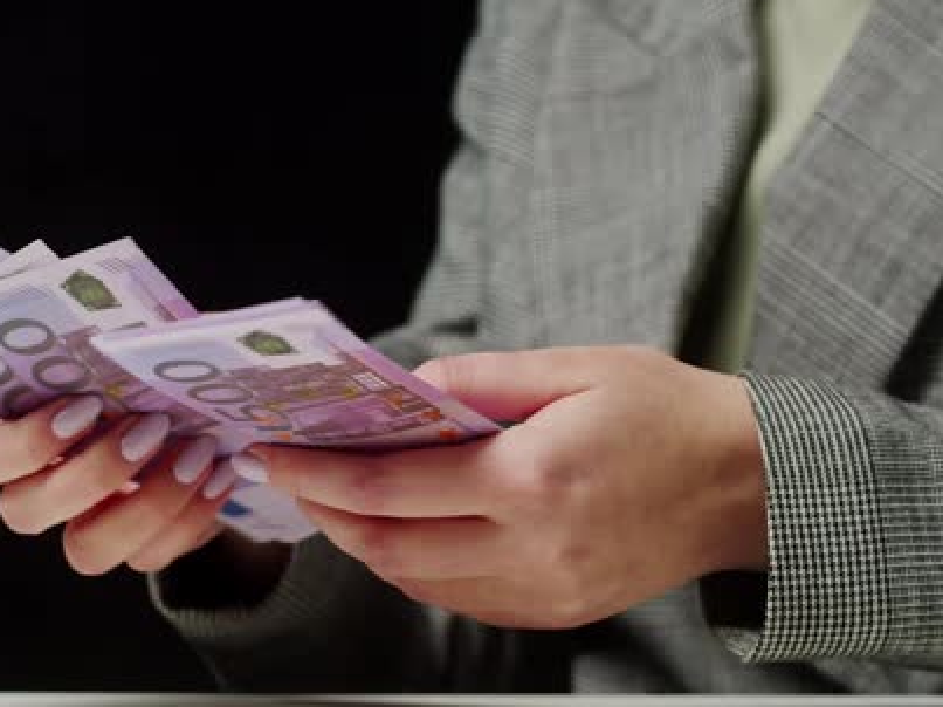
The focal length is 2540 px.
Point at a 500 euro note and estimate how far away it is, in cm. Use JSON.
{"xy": [291, 389], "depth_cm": 76.7}
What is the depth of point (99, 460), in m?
0.85
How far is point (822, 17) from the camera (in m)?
1.07
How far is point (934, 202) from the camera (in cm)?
95.5
